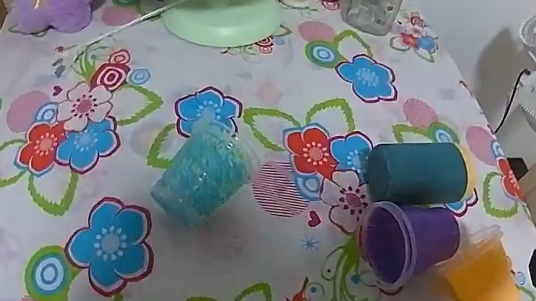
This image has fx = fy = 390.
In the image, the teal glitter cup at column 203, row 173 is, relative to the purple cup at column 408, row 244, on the left.
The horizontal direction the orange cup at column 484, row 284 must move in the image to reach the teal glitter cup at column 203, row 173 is left.
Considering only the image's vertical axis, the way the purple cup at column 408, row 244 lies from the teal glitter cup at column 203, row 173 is down.
